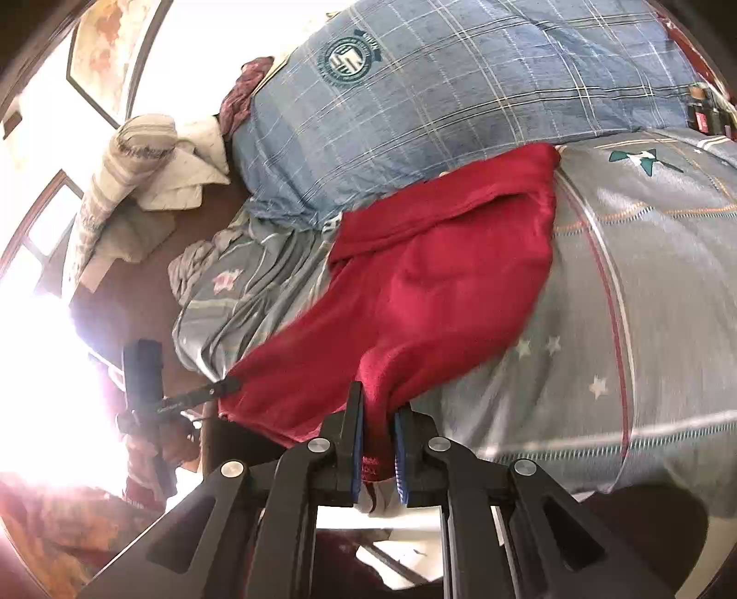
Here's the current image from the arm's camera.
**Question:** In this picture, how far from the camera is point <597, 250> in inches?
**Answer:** 7.8

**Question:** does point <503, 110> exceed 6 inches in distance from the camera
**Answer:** Yes.

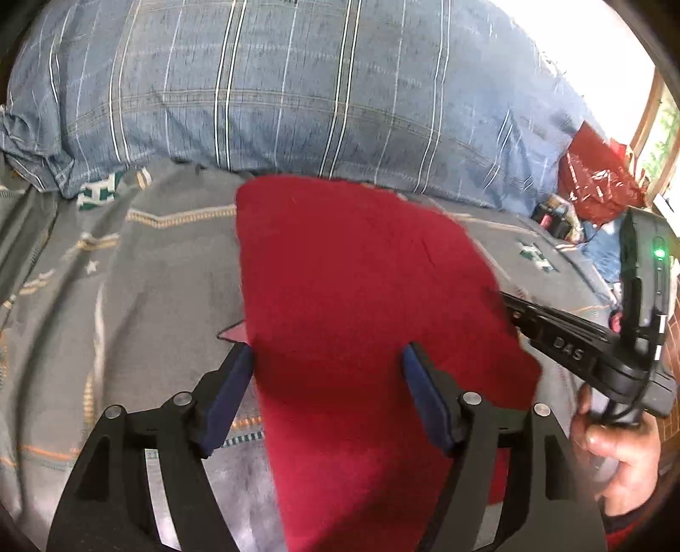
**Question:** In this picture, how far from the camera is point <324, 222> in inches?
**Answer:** 6.4

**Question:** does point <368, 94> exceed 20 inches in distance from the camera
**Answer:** No.

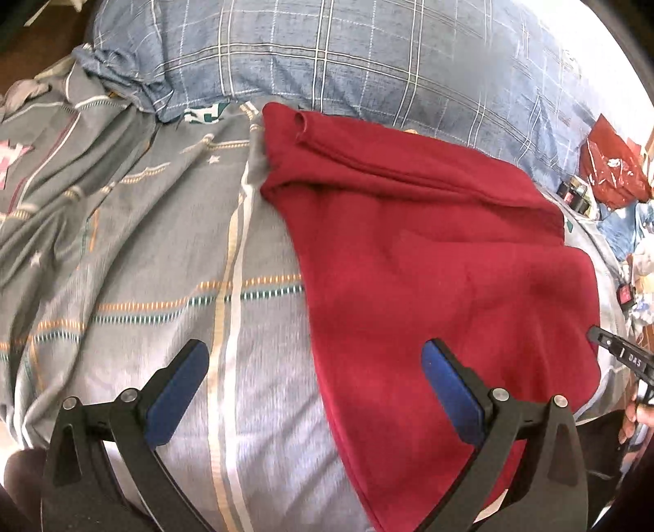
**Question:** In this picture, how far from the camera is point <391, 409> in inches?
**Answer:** 4.8

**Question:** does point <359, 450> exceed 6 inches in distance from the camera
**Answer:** No.

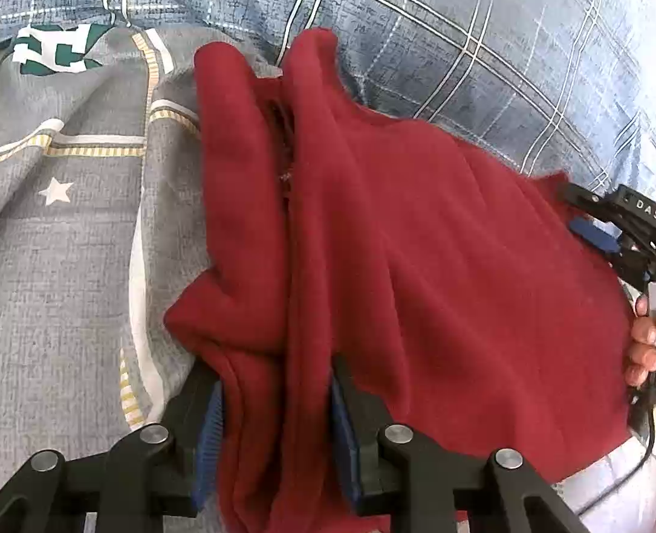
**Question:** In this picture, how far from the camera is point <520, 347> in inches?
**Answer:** 6.6

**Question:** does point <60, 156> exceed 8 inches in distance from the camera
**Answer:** No.

